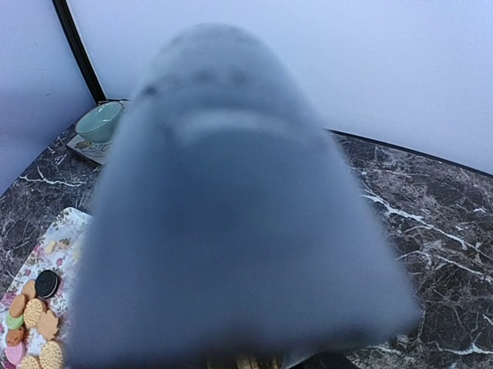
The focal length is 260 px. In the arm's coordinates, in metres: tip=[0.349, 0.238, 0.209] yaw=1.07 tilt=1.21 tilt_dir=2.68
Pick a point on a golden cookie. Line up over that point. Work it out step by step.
Golden cookie: at (47, 326)
Spot straight below the gripper: (261, 361)
Gap right in the picture ~ -0.289 m
Gap up in the picture ~ 0.011 m
Picture right, in the arm's axes = (cos(yaw), sin(yaw)) = (cos(1.07), sin(1.07)) = (0.480, 0.877)
Picture up, in the arm's axes = (-sin(yaw), cos(yaw)) = (-0.877, 0.480)
Move = gap right * picture right + gap up * picture up = -0.289 * (0.480, 0.877) + 0.011 * (-0.877, 0.480) = (-0.148, -0.248) m
New position = tip + move = (0.349, 0.238) + (-0.148, -0.248) = (0.201, -0.010) m
Length of the move = sqrt((-0.148)**2 + (-0.248)**2) = 0.289 m
Lined up already (within 0.02 m)? 0.289 >= 0.02, so no
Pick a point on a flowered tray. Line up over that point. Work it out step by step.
Flowered tray: at (57, 250)
Spot straight below the gripper: (261, 361)
Gap right in the picture ~ -0.331 m
Gap up in the picture ~ 0.142 m
Picture right, in the arm's axes = (cos(yaw), sin(yaw)) = (cos(1.07), sin(1.07)) = (0.480, 0.877)
Picture up, in the arm's axes = (-sin(yaw), cos(yaw)) = (-0.877, 0.480)
Move = gap right * picture right + gap up * picture up = -0.331 * (0.480, 0.877) + 0.142 * (-0.877, 0.480) = (-0.283, -0.222) m
New position = tip + move = (0.349, 0.238) + (-0.283, -0.222) = (0.066, 0.016) m
Length of the move = sqrt((-0.283)**2 + (-0.222)**2) = 0.360 m
Lined up already (within 0.02 m)? 0.360 >= 0.02, so no
